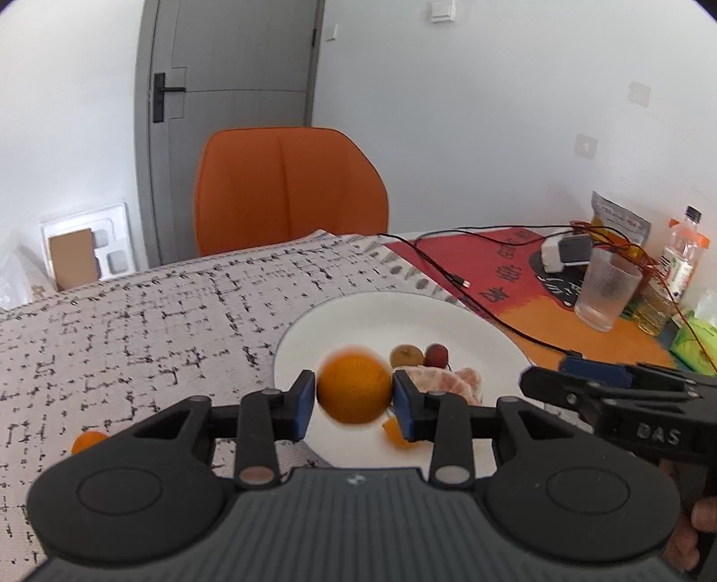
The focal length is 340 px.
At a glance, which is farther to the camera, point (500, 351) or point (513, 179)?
point (513, 179)

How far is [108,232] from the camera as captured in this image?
1.208 meters

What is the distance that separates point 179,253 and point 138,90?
2.750ft

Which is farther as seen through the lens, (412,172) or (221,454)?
(412,172)

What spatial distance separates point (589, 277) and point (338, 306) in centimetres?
36.1

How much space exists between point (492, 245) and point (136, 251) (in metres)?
1.525

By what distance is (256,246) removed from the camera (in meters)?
0.673

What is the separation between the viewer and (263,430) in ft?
0.254

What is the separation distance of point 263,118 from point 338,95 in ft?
1.259

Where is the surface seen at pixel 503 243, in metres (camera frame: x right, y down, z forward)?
(0.298, -0.112, 0.619)

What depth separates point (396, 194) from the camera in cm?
117.8

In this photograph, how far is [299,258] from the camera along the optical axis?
44.5cm

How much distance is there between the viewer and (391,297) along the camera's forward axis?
314mm

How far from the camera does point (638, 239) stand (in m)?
0.463

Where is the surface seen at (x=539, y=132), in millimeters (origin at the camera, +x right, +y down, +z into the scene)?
(459, -416, 664)

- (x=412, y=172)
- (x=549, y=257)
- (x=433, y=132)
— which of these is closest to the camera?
(x=549, y=257)

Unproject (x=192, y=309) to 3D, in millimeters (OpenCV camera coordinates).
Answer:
(-170, 11, 319)

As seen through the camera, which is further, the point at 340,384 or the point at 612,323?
the point at 612,323

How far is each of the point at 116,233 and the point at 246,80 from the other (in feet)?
3.083

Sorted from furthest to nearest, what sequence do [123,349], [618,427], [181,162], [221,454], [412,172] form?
1. [181,162]
2. [412,172]
3. [123,349]
4. [221,454]
5. [618,427]

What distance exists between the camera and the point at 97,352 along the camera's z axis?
9.49 inches

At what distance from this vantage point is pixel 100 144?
1.020 metres

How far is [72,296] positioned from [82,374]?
0.163 meters
